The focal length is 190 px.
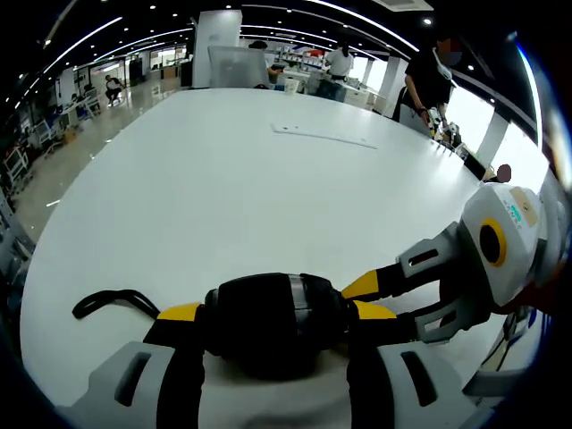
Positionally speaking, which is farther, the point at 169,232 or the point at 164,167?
the point at 164,167

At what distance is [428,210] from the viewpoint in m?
0.321

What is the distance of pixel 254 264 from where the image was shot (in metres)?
0.191

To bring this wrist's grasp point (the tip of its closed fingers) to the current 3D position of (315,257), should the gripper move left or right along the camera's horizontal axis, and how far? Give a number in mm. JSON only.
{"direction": "right", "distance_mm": 34}

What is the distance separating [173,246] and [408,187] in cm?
46.9

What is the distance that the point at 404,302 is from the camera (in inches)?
6.92

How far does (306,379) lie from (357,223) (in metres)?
0.206

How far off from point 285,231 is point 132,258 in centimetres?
18.9

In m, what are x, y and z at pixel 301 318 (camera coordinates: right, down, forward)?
(0.008, 0.044, 0.074)

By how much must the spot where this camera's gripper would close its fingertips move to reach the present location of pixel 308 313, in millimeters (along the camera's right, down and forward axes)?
(8, -16, -39)

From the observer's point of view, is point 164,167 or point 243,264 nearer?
point 243,264

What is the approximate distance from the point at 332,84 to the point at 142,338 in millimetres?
2996

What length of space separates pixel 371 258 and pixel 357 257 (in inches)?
0.78

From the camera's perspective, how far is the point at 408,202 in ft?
1.056

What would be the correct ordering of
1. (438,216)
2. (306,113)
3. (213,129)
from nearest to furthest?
1. (438,216)
2. (213,129)
3. (306,113)

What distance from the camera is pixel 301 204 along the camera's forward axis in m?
0.262

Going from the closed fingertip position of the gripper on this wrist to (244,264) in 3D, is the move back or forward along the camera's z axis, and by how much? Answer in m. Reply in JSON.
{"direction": "forward", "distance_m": 0.072}

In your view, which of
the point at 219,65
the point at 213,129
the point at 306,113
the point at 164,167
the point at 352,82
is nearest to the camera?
the point at 164,167

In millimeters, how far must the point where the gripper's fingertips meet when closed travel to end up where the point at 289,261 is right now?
84

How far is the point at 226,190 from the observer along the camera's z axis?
0.848 feet

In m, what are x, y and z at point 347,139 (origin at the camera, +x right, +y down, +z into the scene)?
(0.182, -0.221, 0.478)

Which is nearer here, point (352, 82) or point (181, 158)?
point (181, 158)

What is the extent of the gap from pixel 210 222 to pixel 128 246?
11.5cm

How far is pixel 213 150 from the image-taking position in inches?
12.99

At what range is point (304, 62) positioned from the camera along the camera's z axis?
3.921 m

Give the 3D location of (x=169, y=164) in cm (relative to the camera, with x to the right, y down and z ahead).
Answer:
(-20.6, -9.9, 28.9)

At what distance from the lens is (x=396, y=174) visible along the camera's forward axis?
0.396 metres
